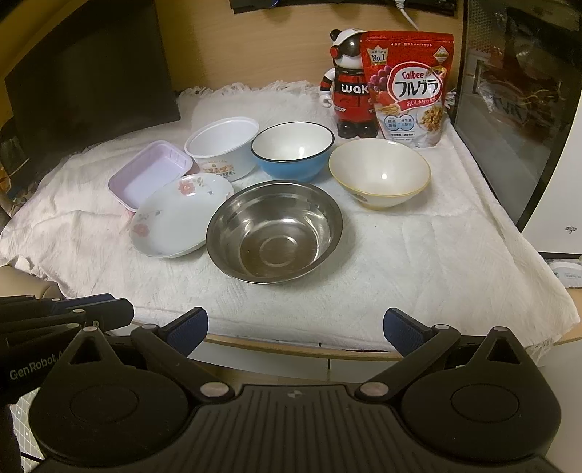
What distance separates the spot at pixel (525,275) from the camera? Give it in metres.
0.280m
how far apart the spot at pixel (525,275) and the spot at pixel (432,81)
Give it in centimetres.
41.2cm
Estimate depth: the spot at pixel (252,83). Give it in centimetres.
58.4cm
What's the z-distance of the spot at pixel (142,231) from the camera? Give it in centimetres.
40.6cm
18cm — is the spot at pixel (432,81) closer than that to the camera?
no
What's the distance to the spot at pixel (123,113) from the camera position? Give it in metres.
0.528m
